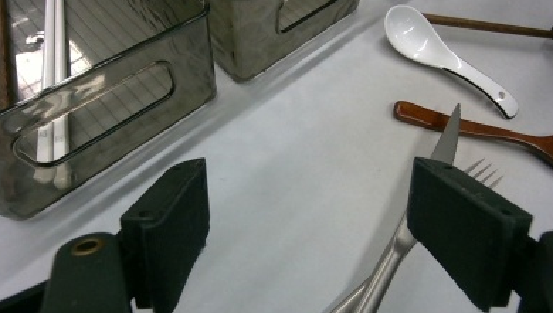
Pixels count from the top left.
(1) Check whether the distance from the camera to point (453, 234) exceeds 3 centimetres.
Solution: yes
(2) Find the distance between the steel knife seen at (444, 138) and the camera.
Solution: Roughly 21.4 centimetres.
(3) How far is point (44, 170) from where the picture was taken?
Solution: I'd say 16.5 centimetres.
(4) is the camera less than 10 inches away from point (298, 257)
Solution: yes
